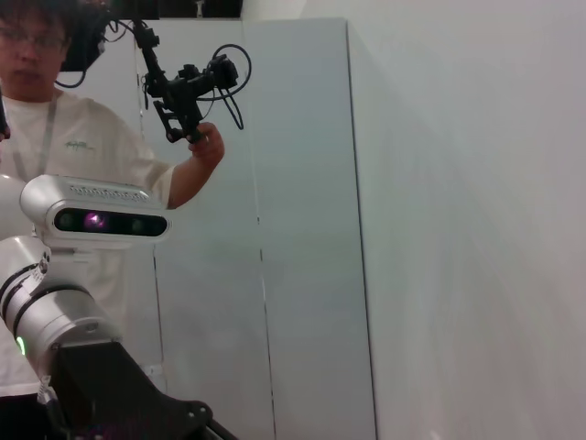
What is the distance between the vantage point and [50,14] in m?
1.099

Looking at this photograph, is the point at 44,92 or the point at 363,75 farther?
the point at 363,75

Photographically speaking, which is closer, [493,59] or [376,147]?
[493,59]

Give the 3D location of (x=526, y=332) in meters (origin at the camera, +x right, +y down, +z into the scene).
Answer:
(0.427, 0.207, 1.049)

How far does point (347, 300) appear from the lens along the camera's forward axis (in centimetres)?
179.4

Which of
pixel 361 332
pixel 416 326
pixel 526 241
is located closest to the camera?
pixel 526 241

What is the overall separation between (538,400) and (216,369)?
101.9 centimetres

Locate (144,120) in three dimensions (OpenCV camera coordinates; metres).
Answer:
(-0.465, -0.305, 1.673)

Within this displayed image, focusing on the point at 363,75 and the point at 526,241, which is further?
the point at 363,75

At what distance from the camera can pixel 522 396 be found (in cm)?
107.0

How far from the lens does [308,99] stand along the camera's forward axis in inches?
70.47

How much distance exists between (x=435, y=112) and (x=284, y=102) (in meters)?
0.595

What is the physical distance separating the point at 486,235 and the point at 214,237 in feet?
2.897

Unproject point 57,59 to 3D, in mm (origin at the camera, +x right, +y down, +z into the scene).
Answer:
(-497, -335, 1151)

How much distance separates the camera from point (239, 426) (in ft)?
5.774

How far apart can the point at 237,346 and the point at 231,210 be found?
0.431 m

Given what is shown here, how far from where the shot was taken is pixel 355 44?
1762mm

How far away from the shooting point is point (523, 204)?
104.2cm

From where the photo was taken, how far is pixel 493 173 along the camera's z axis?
1.128 m

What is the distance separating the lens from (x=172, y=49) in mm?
1719

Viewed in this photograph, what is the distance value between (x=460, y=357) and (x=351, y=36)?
3.504ft

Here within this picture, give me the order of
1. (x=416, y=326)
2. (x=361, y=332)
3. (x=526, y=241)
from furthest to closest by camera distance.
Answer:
(x=361, y=332) → (x=416, y=326) → (x=526, y=241)

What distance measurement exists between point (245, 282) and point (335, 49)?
0.808m
